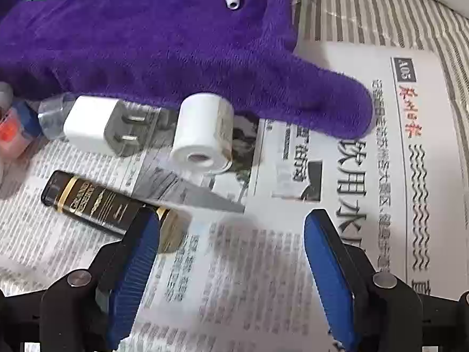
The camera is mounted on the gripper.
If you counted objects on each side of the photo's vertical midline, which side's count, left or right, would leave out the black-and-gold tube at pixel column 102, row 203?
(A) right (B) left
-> A
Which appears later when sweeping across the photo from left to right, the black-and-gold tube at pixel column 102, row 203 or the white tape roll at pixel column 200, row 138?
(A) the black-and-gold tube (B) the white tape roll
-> B
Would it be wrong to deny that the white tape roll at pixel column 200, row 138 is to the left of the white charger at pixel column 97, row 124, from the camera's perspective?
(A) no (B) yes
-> A
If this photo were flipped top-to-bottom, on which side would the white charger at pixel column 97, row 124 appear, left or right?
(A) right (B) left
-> B
